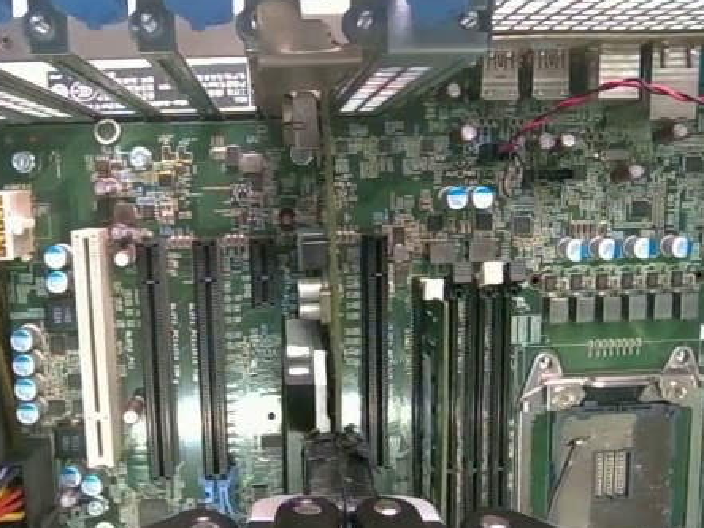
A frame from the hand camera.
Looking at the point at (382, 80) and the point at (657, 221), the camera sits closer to the point at (382, 80).
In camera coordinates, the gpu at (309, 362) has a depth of 0.17 meters.
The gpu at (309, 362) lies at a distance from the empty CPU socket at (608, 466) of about 0.15 meters.
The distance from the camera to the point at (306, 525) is 0.10 meters.
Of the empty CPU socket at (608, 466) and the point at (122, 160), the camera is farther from the empty CPU socket at (608, 466).
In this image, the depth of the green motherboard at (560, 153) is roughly 0.24 meters.
